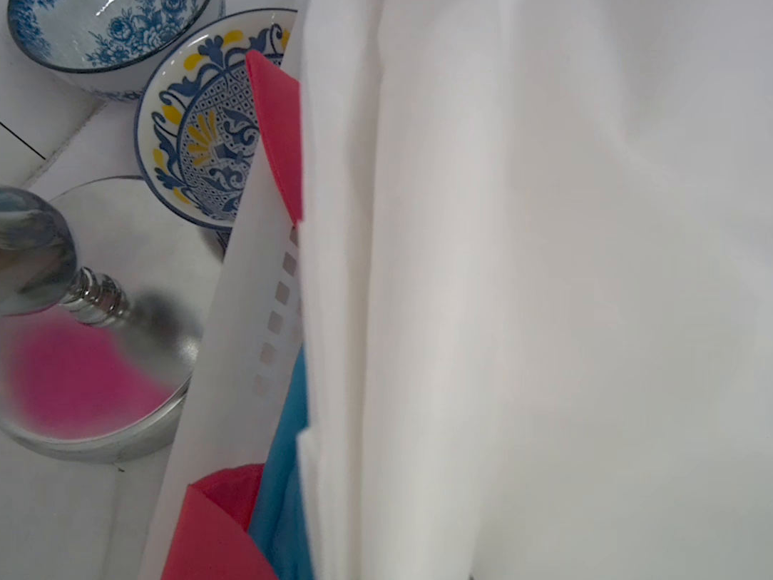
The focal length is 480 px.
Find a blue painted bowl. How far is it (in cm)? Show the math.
Pixel: (196, 114)
Endpoints: (173, 210), (231, 16)
Apparent size = √((231 − 173)² + (210 − 16)²) = 202 px
Actual size ≈ 10.8 cm
Depth = focal length × actual size ÷ apparent size = 480 × 10.8 ÷ 202 = 25.7 cm
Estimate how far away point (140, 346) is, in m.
0.241
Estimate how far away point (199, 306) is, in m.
0.246
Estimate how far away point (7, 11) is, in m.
0.267
